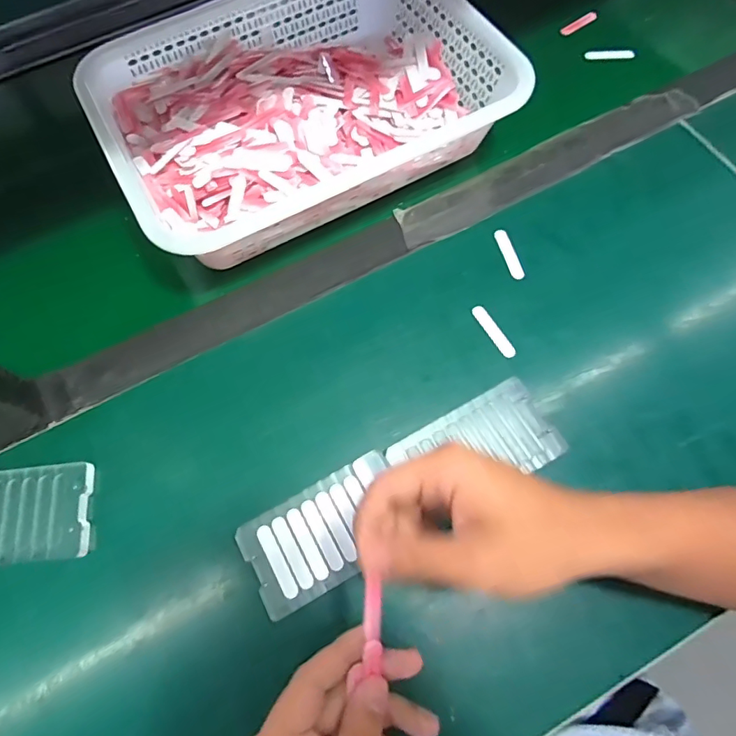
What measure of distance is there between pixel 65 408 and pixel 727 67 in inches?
32.10

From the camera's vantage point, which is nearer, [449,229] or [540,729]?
[540,729]

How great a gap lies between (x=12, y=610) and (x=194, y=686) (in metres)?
0.155

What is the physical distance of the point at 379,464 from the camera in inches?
14.48

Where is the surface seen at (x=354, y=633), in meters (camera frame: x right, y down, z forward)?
(-0.009, 0.143, 0.268)

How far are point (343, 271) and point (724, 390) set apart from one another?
0.332m

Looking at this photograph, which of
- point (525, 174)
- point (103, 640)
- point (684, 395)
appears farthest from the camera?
point (525, 174)

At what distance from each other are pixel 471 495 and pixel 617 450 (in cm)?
19.5

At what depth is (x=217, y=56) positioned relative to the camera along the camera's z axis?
1.461ft

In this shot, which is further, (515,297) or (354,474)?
(515,297)

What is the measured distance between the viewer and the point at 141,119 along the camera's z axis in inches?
16.98

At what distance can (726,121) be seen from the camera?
1.900ft

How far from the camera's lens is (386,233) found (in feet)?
1.487

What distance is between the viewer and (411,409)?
15.82 inches

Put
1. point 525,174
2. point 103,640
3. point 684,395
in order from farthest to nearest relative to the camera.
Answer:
point 525,174 → point 684,395 → point 103,640

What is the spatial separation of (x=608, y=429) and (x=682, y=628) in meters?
0.136

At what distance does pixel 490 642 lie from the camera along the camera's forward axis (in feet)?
1.144

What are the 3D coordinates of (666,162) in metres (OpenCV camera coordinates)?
(0.288, -0.202, 0.489)

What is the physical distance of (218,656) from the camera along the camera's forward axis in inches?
12.67

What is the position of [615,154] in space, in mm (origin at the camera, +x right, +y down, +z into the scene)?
(244, -215, 496)

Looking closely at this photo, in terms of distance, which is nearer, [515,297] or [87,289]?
[515,297]

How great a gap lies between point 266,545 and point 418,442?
0.133 metres

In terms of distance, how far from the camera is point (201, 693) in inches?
12.40
